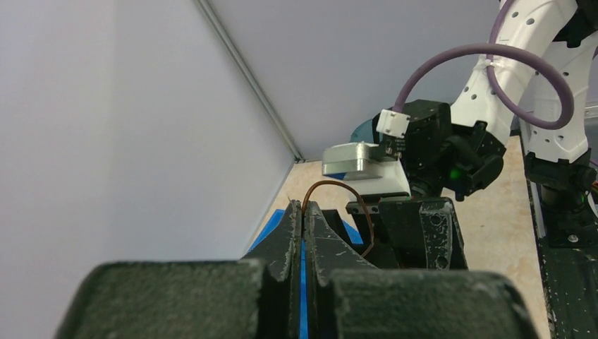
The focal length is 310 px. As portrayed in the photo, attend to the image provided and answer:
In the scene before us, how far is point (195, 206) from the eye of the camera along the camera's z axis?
0.825m

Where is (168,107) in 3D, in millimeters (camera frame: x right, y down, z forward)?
(-351, -160, 784)

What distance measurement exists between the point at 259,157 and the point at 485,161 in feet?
2.607

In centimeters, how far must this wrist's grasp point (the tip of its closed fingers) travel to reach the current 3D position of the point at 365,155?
11.3

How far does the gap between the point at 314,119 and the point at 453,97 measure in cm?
44.2

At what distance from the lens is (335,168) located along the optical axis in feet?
0.844

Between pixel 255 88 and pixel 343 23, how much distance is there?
0.371 m

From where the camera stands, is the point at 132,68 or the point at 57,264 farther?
the point at 132,68

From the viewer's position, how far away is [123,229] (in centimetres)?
66.9

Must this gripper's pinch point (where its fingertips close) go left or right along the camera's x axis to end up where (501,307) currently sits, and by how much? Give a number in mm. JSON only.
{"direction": "right", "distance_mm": 20}

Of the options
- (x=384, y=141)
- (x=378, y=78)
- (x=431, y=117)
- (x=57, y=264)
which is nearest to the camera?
(x=384, y=141)

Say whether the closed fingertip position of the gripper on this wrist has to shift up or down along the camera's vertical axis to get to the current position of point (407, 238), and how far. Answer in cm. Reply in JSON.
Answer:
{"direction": "down", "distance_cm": 4.0}

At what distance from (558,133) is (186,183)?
790 millimetres

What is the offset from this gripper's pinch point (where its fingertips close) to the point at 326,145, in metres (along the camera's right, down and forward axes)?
(0.082, -0.107, 0.986)

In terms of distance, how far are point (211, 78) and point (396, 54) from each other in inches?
20.97

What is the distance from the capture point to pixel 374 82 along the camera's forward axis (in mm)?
888

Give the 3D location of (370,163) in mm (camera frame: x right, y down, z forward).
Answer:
(55, -5, 251)

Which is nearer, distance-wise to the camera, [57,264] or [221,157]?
[57,264]

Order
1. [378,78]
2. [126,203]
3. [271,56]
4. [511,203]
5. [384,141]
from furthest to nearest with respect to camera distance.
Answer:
[271,56]
[378,78]
[126,203]
[511,203]
[384,141]

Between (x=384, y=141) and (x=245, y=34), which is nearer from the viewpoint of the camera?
(x=384, y=141)

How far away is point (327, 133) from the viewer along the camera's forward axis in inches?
42.93

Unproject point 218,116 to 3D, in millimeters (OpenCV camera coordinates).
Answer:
(-256, -159, 918)

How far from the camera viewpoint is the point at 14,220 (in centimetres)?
52.7

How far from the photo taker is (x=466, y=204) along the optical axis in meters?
0.682

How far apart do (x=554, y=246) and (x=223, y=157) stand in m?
0.805

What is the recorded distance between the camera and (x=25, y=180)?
1.789 feet

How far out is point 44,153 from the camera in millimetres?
569
